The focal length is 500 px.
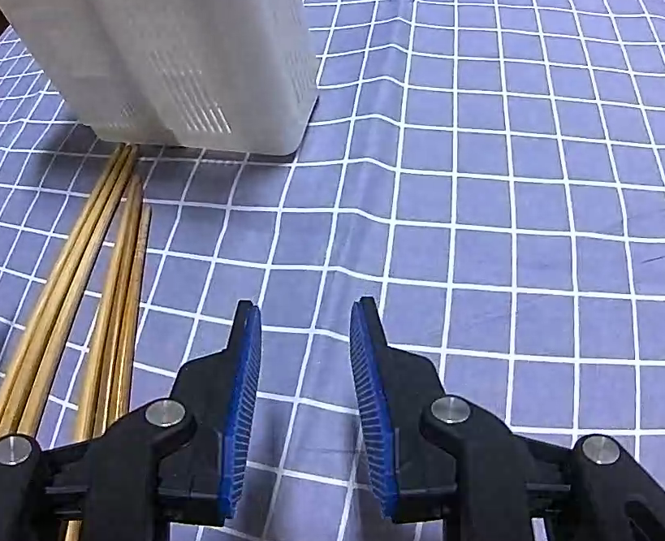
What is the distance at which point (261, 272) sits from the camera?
0.212 meters

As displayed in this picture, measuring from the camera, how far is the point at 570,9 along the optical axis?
0.259 metres

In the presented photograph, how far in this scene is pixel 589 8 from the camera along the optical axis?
258mm

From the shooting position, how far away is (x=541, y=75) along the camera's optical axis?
238 millimetres

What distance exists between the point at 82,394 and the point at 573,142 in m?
0.252

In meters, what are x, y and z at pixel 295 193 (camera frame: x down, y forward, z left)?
(-0.035, 0.227, 0.017)

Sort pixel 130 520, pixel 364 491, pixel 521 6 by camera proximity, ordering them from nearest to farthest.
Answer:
pixel 130 520 < pixel 364 491 < pixel 521 6

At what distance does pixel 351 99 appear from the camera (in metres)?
0.248

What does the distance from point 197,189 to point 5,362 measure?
135mm

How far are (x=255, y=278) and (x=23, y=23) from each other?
164 mm

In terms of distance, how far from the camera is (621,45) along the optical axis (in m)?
0.240

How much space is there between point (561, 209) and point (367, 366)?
144 millimetres

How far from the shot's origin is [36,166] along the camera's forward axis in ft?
0.890

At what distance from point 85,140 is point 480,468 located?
0.288 meters

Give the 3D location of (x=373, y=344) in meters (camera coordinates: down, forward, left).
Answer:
(0.016, 0.106, -0.009)

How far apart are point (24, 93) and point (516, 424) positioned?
38.9 centimetres

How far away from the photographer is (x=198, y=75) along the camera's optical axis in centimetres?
19.3

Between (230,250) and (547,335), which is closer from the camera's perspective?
(547,335)

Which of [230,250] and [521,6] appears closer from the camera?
[230,250]

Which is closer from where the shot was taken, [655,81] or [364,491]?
[364,491]

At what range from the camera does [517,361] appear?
17.8 centimetres

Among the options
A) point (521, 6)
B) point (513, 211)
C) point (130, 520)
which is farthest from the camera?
point (521, 6)

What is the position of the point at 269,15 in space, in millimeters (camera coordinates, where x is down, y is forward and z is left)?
(-97, 172, 23)
